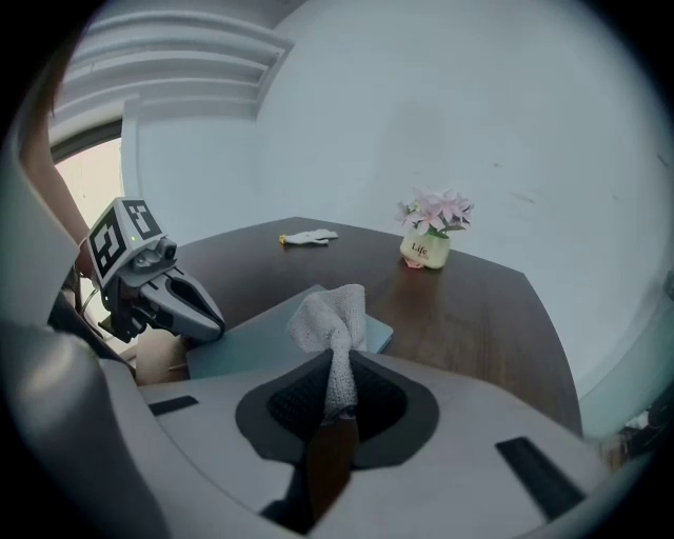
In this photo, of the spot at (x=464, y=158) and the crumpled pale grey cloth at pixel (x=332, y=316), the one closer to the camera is the crumpled pale grey cloth at pixel (x=332, y=316).
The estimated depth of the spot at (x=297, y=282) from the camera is 12.3 in.
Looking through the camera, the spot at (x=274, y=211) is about 47.7 in away.
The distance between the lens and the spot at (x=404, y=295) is 11.0 in.
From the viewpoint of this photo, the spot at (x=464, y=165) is 15.9 in away.
